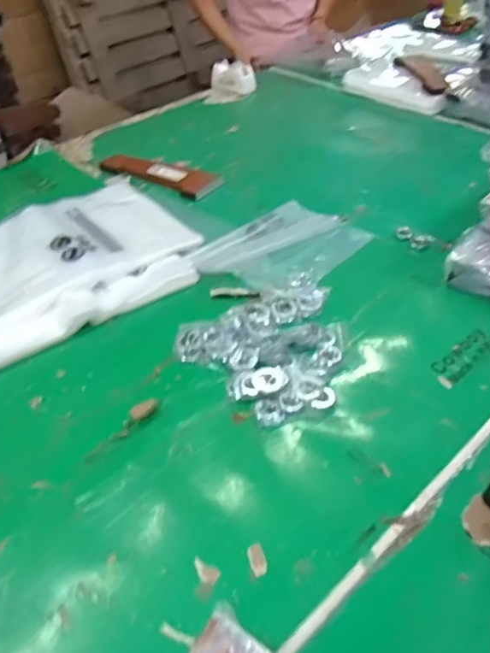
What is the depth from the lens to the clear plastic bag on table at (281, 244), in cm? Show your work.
Edge pixels: (188, 258), (372, 235)
True size across the line of sight ≈ 28.7 cm
Size in the image = √((372 - 188)² + (258 - 235)²) = 185 px
Focal length ≈ 570 px
Distance = focal length · true size / size in the image = 570 · 28.7 / 185 = 88.4 cm
